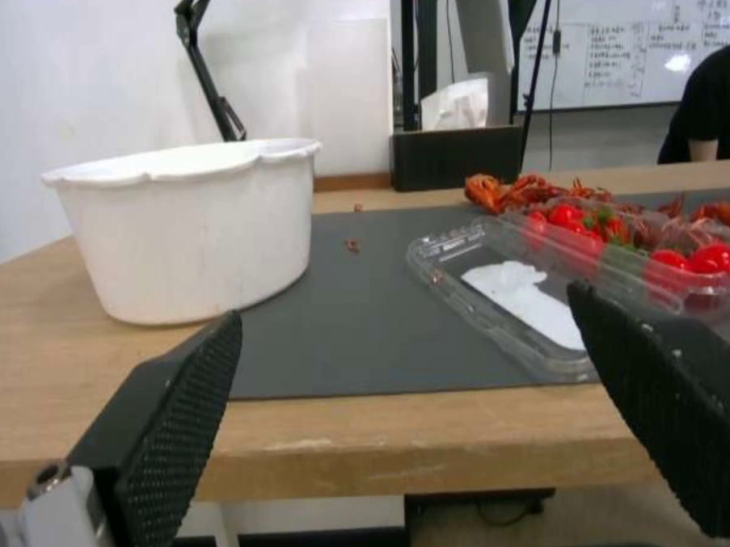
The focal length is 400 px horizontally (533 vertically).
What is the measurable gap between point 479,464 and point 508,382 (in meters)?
0.044

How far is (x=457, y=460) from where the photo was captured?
0.185m

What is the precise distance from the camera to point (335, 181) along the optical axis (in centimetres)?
78.8

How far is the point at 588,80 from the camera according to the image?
2389mm

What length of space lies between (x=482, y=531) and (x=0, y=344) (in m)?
1.018

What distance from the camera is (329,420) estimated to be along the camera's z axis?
0.653 feet

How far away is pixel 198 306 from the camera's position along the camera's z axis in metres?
0.308

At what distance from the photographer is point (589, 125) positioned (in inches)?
102.22

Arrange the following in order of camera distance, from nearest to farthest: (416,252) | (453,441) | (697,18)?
1. (453,441)
2. (416,252)
3. (697,18)

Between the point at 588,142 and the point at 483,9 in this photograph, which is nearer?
the point at 483,9

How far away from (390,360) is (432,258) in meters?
0.133

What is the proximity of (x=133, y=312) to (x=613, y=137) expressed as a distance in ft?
9.990

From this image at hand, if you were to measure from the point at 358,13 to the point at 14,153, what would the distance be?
0.762 meters

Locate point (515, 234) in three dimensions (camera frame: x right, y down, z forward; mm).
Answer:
(135, -26, 350)

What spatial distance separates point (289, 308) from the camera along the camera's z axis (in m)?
0.321

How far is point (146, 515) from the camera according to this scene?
75 millimetres

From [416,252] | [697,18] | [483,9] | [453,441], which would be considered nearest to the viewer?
[453,441]

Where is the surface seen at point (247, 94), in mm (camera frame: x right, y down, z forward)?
(-236, -270, 786)

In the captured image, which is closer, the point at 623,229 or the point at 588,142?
the point at 623,229

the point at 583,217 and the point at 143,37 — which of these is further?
the point at 143,37

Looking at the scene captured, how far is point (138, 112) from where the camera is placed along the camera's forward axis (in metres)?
0.799

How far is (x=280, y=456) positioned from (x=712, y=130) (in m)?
2.063

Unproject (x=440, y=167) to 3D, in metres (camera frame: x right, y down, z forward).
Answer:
(0.137, -0.143, 0.704)
